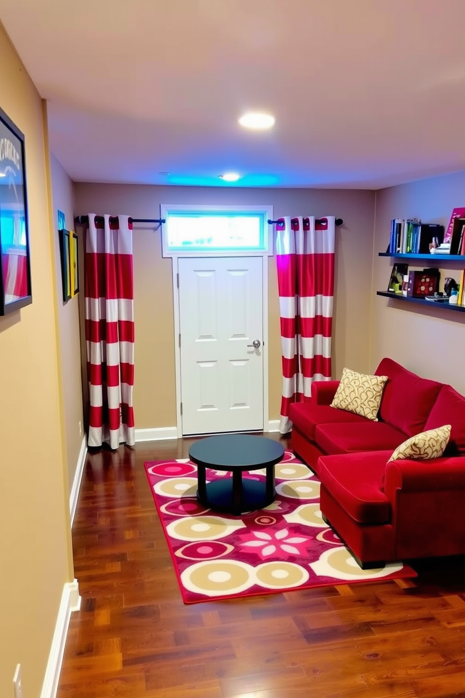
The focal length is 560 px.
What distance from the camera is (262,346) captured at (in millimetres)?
5696

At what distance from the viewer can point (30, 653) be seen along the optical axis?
1.88 meters

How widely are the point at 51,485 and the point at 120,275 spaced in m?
3.00

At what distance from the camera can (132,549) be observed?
137 inches

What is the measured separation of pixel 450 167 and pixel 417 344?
5.06 ft

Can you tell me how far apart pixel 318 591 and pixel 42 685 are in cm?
151

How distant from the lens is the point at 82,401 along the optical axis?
17.3 ft

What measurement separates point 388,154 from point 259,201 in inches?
81.6

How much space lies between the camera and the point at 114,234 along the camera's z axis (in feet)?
16.8

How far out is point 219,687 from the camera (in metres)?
2.35

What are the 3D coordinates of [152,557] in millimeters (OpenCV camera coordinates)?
(-482, 1259, 3401)

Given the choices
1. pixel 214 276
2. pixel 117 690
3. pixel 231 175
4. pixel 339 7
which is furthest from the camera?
pixel 214 276

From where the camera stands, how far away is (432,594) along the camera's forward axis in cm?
300

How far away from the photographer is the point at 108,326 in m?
5.15

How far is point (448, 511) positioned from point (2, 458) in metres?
2.51

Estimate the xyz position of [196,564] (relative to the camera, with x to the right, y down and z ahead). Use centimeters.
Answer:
(-21, 127, 330)

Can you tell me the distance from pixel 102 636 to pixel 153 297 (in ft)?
10.8

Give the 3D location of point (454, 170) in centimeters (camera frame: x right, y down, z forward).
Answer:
(166, -133, 422)

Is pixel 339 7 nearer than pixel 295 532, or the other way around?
pixel 339 7

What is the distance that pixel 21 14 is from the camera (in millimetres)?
1573

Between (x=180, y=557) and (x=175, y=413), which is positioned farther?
(x=175, y=413)

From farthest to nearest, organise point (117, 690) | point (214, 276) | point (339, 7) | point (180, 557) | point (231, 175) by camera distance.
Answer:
1. point (214, 276)
2. point (231, 175)
3. point (180, 557)
4. point (117, 690)
5. point (339, 7)

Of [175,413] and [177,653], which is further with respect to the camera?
[175,413]
